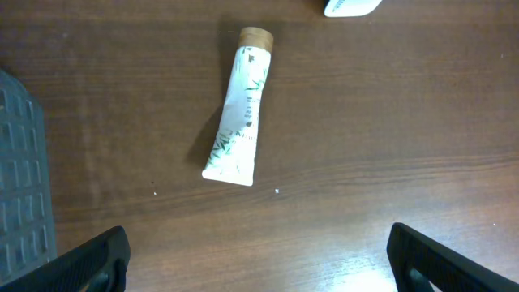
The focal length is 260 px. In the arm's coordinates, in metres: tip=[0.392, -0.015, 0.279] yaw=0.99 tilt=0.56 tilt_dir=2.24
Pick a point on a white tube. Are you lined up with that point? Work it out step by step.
White tube: at (229, 167)
Where the gripper would land: (219, 184)
Error right in the picture: about 0.012 m
Error up in the picture: about 0.024 m
Picture right, in the arm's axes = (cos(yaw), sin(yaw)) = (cos(0.99), sin(0.99)) = (0.549, 0.836)
Picture up, in the arm's axes = (-sin(yaw), cos(yaw)) = (-0.836, 0.549)
Move = error right * picture right + error up * picture up = 0.012 * (0.549, 0.836) + 0.024 * (-0.836, 0.549) = (-0.013, 0.023) m
Target = tip + move = (0.392, -0.015) + (-0.013, 0.023) = (0.379, 0.008) m
Distance to move = sqrt((-0.013)^2 + 0.023^2) = 0.026 m
Lined up (within 0.02 m)? 0.026 >= 0.02, so no
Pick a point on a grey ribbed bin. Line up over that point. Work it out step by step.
Grey ribbed bin: at (27, 238)
Where the gripper would land: (219, 184)
Error right in the picture: about -0.190 m
Error up in the picture: about -0.046 m
Picture right, in the arm's axes = (cos(yaw), sin(yaw)) = (cos(0.99), sin(0.99)) = (0.549, 0.836)
Picture up, in the arm's axes = (-sin(yaw), cos(yaw)) = (-0.836, 0.549)
Move = error right * picture right + error up * picture up = -0.190 * (0.549, 0.836) + (-0.046) * (-0.836, 0.549) = (-0.066, -0.184) m
Target = tip + move = (0.392, -0.015) + (-0.066, -0.184) = (0.326, -0.199) m
Distance to move = sqrt((-0.066)^2 + (-0.184)^2) = 0.195 m
Lined up already (within 0.02 m)? 0.195 >= 0.02, so no
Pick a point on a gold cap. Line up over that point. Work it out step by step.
Gold cap: at (256, 37)
Where the gripper would land: (219, 184)
Error right in the picture: about 0.042 m
Error up in the picture: about 0.196 m
Picture right, in the arm's axes = (cos(yaw), sin(yaw)) = (cos(0.99), sin(0.99)) = (0.549, 0.836)
Picture up, in the arm's axes = (-sin(yaw), cos(yaw)) = (-0.836, 0.549)
Move = error right * picture right + error up * picture up = 0.042 * (0.549, 0.836) + 0.196 * (-0.836, 0.549) = (-0.141, 0.143) m
Target = tip + move = (0.392, -0.015) + (-0.141, 0.143) = (0.251, 0.128) m
Distance to move = sqrt((-0.141)^2 + 0.143^2) = 0.201 m
Lined up already (within 0.02 m)? 0.201 >= 0.02, so no
